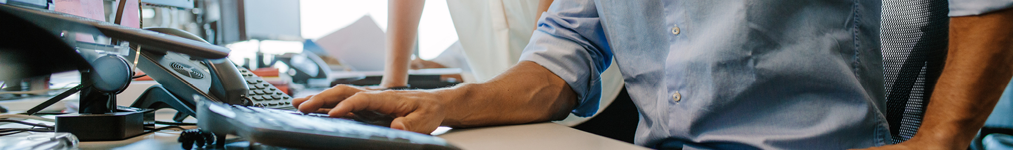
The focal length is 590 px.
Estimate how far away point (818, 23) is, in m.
0.677
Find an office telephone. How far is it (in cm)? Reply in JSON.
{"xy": [202, 80], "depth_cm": 76.9}
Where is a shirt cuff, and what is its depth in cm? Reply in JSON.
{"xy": [569, 68], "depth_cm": 81.6}
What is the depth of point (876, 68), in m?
0.683
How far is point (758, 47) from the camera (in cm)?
67.8
